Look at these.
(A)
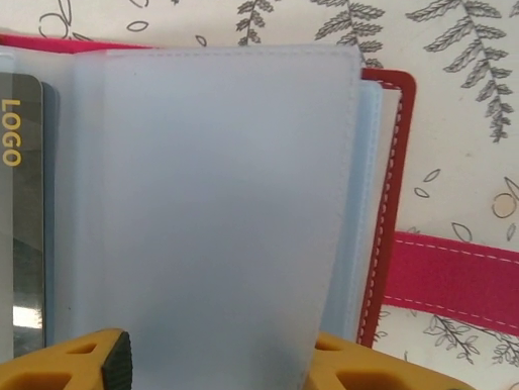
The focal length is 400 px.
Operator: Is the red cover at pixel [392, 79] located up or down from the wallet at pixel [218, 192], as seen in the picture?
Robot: up
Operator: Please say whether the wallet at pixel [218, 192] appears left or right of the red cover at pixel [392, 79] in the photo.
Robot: left
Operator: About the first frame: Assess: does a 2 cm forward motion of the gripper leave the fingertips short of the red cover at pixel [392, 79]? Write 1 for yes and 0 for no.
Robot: 1
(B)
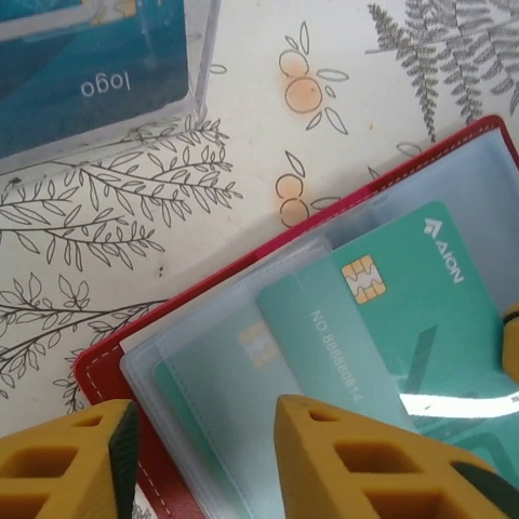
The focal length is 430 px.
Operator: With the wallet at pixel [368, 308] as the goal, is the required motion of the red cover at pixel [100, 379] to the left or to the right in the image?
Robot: right
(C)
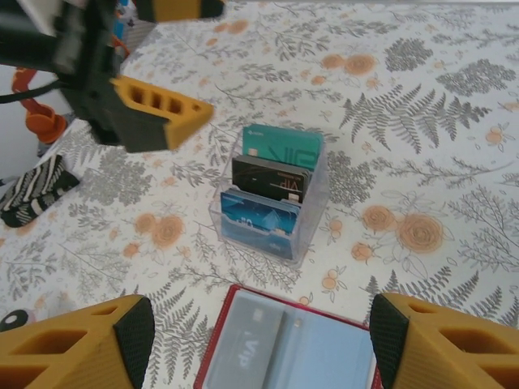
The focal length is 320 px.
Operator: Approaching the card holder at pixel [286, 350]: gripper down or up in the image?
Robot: down
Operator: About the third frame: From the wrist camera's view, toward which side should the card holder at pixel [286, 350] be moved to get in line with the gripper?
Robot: left
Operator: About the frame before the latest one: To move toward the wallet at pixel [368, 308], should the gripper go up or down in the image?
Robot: up
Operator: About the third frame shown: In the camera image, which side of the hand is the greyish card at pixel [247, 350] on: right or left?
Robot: left
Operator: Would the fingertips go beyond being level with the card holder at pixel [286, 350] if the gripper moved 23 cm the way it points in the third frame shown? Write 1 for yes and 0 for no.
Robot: 1
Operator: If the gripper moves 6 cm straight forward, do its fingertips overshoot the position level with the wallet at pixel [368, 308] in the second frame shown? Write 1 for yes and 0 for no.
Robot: 1
